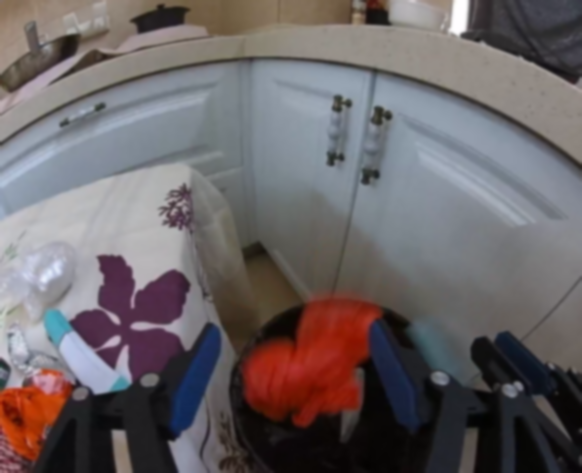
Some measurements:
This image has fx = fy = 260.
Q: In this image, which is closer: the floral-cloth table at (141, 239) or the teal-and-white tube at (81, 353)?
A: The teal-and-white tube is closer.
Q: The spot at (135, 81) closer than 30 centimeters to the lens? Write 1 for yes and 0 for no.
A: 0
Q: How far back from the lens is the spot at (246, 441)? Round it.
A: Looks like 20 centimeters.
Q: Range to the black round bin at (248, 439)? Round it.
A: Close to 20 centimeters.
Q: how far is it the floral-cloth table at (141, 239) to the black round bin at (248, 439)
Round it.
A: Close to 22 centimeters.
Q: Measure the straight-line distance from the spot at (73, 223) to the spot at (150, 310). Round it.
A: Around 17 centimeters, point to point.
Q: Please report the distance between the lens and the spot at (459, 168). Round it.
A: Its depth is about 25 centimeters.
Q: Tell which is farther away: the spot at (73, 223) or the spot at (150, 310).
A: Looks like the spot at (73, 223).
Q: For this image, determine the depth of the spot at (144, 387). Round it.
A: Close to 6 centimeters.
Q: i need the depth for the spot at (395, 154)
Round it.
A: I'd say 32 centimeters.
